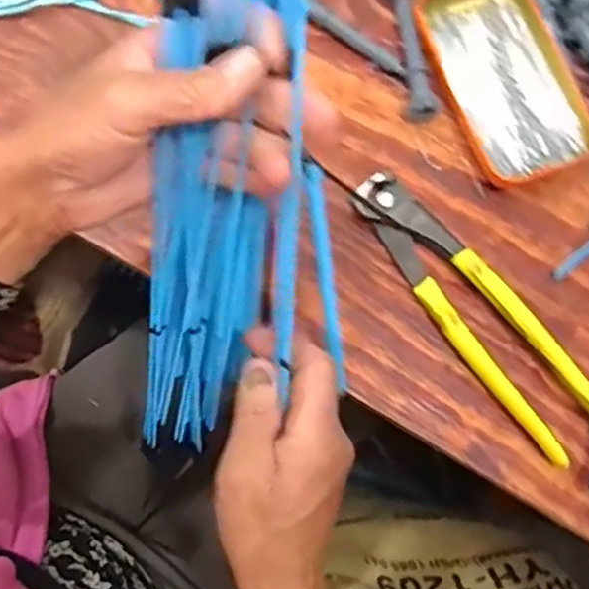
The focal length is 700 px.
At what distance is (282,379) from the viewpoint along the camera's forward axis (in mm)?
362

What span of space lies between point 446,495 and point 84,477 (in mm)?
754

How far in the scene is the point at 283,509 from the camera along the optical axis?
1.091ft

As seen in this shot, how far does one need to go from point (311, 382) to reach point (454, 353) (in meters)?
0.129

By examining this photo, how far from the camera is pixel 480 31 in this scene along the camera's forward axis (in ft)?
1.704

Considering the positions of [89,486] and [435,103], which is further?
[89,486]

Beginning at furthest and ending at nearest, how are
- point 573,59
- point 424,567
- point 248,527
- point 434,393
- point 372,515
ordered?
point 372,515, point 424,567, point 573,59, point 434,393, point 248,527

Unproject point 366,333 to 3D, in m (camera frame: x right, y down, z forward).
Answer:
(0.045, 0.025, 0.448)

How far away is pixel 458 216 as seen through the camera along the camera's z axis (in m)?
0.476

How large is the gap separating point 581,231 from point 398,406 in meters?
0.172

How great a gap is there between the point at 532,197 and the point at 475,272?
8.1cm

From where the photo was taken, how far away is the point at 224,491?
34.3cm

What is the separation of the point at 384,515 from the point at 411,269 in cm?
57.9

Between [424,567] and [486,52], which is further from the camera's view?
[424,567]

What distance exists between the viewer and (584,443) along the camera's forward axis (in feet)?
1.450

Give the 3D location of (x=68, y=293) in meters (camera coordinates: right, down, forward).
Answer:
(-0.367, -0.001, 1.115)

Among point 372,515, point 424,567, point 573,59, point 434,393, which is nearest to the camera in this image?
point 434,393

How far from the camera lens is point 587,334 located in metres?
0.474

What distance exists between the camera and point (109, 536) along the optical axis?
20.90 inches

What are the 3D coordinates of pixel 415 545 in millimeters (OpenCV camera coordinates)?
(151, 317, 882)

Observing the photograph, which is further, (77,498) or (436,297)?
(77,498)

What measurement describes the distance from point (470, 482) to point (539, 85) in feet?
2.523

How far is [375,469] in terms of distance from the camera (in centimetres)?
117.3
